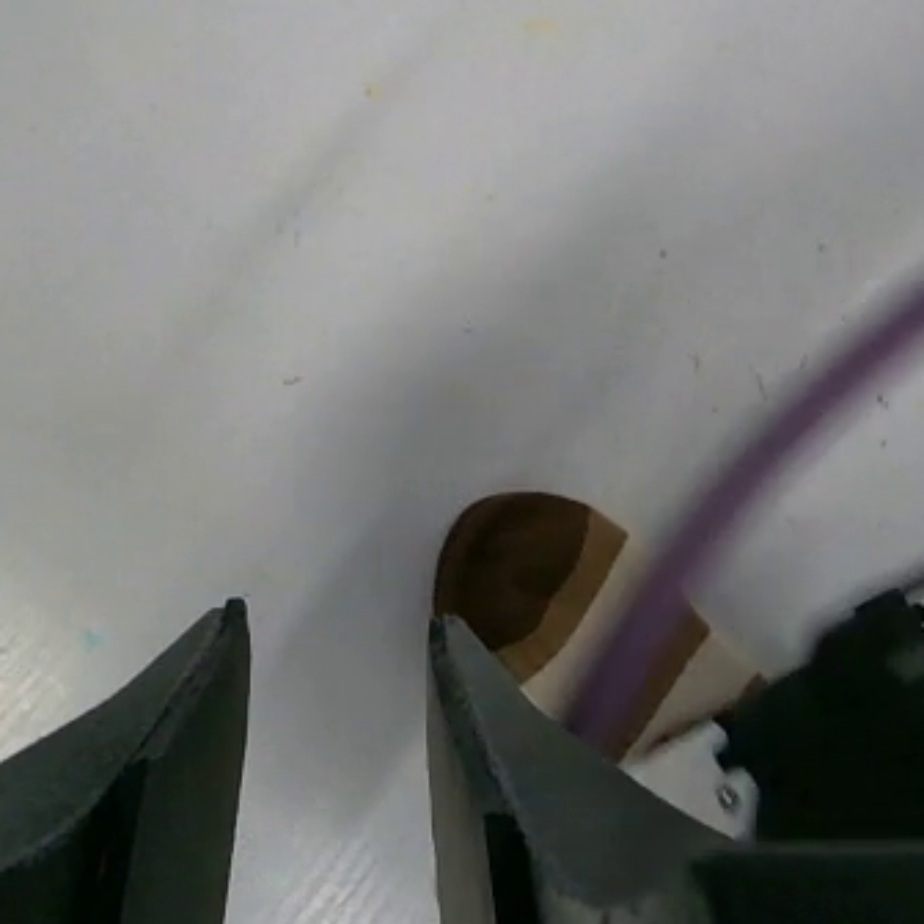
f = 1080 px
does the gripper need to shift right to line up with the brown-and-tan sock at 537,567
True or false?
true
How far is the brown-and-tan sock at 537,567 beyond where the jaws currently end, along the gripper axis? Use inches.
roughly 5.4in
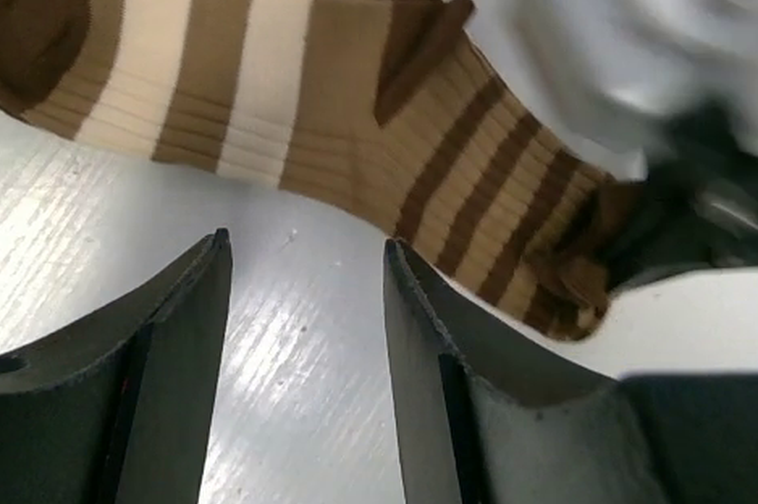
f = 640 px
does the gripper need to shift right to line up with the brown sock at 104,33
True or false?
false
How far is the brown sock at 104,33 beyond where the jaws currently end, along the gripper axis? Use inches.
roughly 3.9in
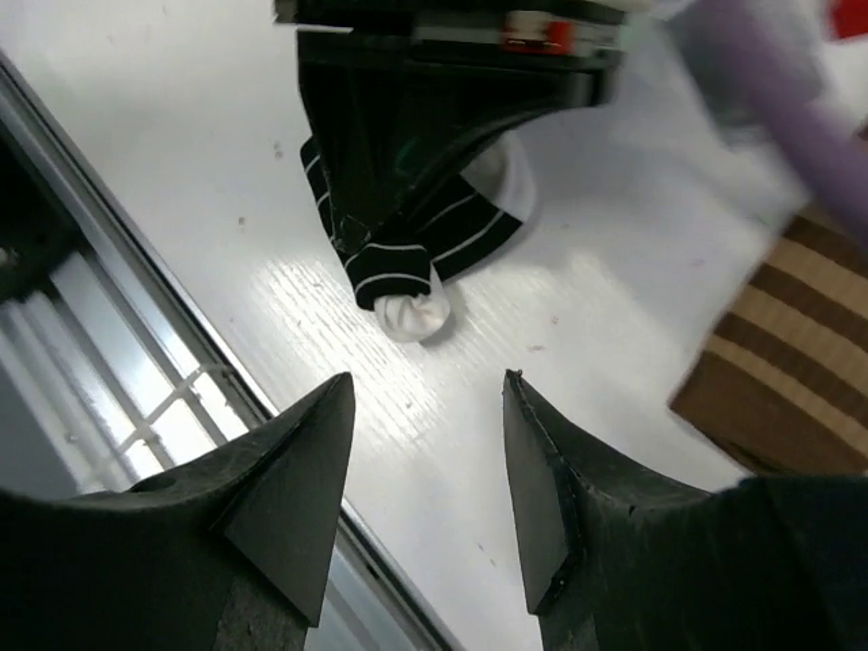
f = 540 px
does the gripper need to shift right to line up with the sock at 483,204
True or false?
true
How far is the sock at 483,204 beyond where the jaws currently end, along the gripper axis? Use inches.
roughly 4.3in
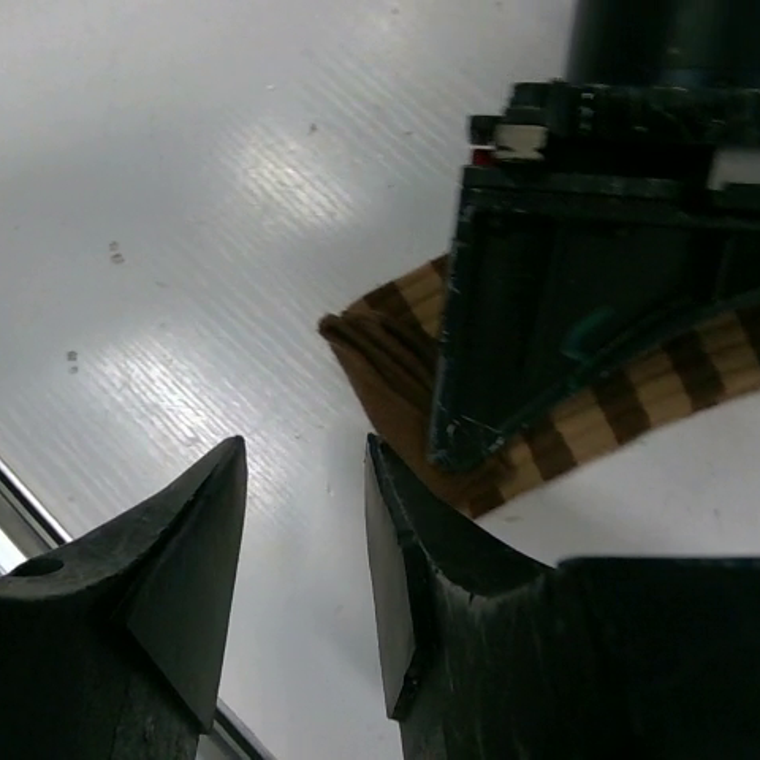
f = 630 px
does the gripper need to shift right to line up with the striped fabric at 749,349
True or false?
true
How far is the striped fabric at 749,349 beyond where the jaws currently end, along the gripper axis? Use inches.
roughly 1.8in
